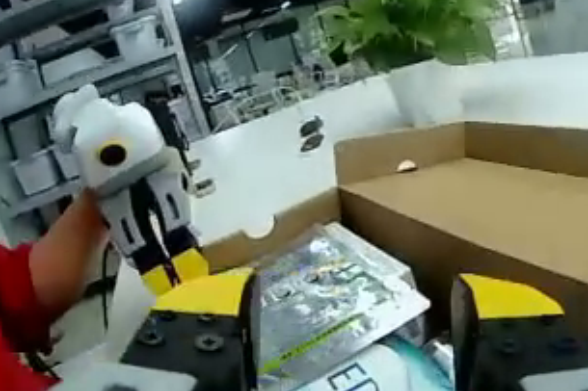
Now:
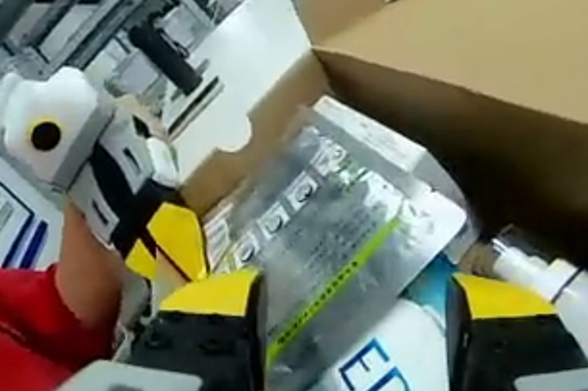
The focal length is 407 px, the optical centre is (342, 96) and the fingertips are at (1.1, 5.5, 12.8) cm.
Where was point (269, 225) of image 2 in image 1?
[278, 292]
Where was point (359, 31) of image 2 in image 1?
[373, 184]
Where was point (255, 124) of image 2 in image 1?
[277, 224]
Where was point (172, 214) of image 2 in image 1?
[194, 259]
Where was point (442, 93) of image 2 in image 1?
[426, 233]
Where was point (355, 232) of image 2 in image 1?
[348, 305]
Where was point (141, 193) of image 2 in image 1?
[173, 233]
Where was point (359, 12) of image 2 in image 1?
[377, 172]
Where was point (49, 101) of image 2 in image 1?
[127, 129]
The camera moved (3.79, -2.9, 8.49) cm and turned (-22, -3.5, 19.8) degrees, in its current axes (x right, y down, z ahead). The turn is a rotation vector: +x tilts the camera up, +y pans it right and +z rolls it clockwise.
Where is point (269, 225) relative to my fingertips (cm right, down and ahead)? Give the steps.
Same point in image 1: (278, 292)
Lens distortion: too large to triangulate
Depth by eye ≈ 18.9 cm
Right of the camera ≈ -3.5 cm
Down from the camera ≈ 6.3 cm
Offset = (right, down, depth) - fingertips = (-3.5, 6.3, 18.9) - (1.1, 5.5, 12.8) = (-4.6, 0.8, 6.1) cm
Between the fingers? no
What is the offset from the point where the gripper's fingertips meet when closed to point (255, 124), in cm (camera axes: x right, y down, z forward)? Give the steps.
Same point in image 1: (277, 224)
Lens distortion: small
Corrected for the turn = (277, 224) rotated by (22, 3.5, -19.8) degrees = (323, 76)
Shift in x = 323 - 255 = 68 px
Pixels from centre = 323 - 342 = -19 px
Depth = (focal length · move right - pixels from centre · move ahead) / shift = (407 · 3.79 - (-19) · 8.49) / 68 = (1542.53 - (-161.31)) / 68 = 1703.84 / 68 = 25.1 cm
Right of the camera ≈ -5.5 cm
Down from the camera ≈ 1.7 cm
Offset = (right, down, depth) - fingertips = (-5.5, 1.7, 25.1) - (1.1, 5.5, 12.8) = (-6.6, -3.8, 12.3) cm
Between the fingers? no
